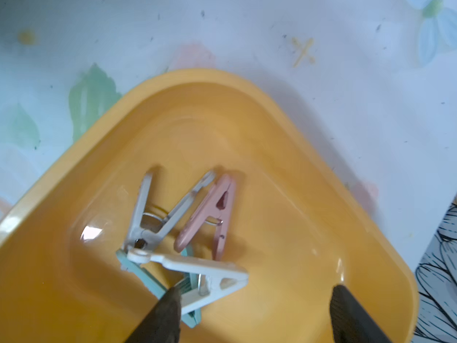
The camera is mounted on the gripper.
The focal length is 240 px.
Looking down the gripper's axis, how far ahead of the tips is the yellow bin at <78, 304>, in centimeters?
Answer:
3.3 cm
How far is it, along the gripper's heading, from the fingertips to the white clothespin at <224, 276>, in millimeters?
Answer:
47 mm
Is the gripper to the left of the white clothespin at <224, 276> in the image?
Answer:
no
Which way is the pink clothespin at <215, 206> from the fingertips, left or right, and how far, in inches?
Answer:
left: 1.1 in
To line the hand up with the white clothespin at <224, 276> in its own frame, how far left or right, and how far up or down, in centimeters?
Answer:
left: 2.2 cm and down: 4.8 cm
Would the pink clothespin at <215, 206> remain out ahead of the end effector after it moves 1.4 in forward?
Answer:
yes
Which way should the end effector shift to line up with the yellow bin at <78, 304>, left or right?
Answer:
left
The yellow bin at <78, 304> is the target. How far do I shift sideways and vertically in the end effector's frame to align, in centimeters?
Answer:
left: 10.9 cm and down: 5.4 cm
